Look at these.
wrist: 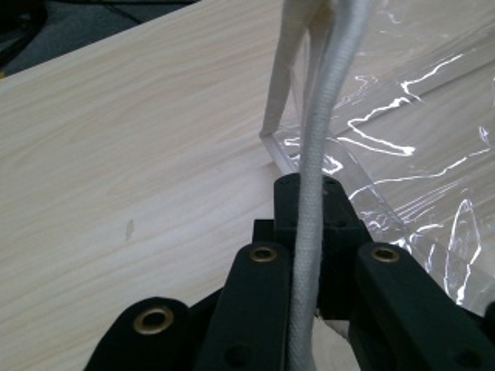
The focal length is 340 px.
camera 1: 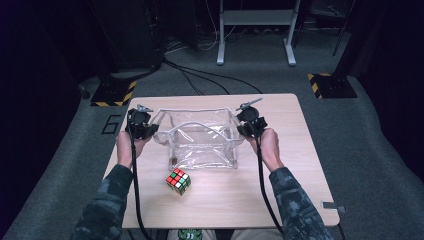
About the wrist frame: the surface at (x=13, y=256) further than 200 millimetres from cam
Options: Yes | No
Yes
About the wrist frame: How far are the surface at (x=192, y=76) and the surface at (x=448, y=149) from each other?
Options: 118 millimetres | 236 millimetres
236 millimetres
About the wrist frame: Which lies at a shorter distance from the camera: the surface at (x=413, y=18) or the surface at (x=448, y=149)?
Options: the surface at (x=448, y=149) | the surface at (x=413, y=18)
the surface at (x=448, y=149)
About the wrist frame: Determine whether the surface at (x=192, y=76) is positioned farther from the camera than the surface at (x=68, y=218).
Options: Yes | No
Yes
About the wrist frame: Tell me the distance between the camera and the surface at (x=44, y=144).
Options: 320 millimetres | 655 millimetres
320 millimetres
